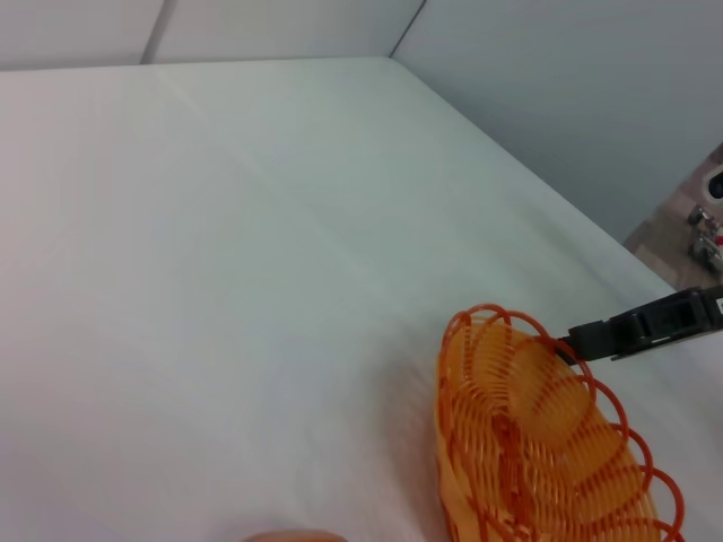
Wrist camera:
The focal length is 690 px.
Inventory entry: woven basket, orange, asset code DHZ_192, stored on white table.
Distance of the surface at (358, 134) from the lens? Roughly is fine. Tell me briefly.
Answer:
I'd estimate 0.59m.
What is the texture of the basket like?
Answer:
It has a ribbed, woven texture with looped strands along its rim.
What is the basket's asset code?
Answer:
DHZ_192
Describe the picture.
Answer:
An orange woven basket sits on a white surface with a black gripper finger at its rim, and the top of a round orange-brown object shows at the bottom edge.
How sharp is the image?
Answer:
Slightly soft and hazy
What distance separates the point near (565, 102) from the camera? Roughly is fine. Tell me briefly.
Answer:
0.78m from the camera.
